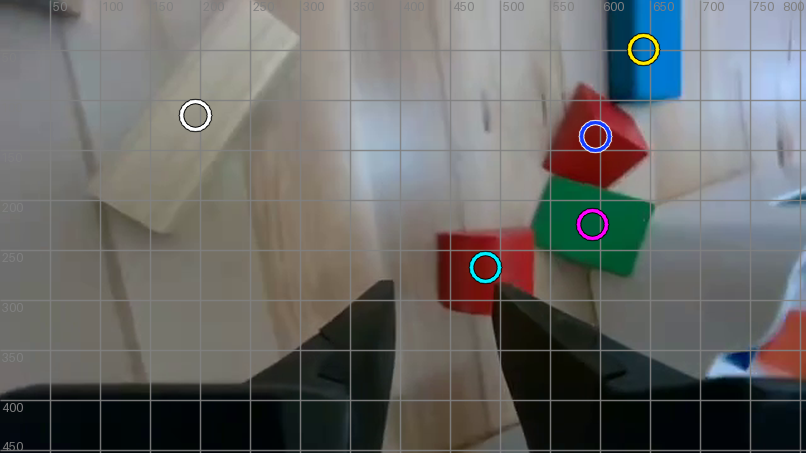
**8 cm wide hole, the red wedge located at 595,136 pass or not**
yes

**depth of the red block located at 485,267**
approx. 14.7 cm

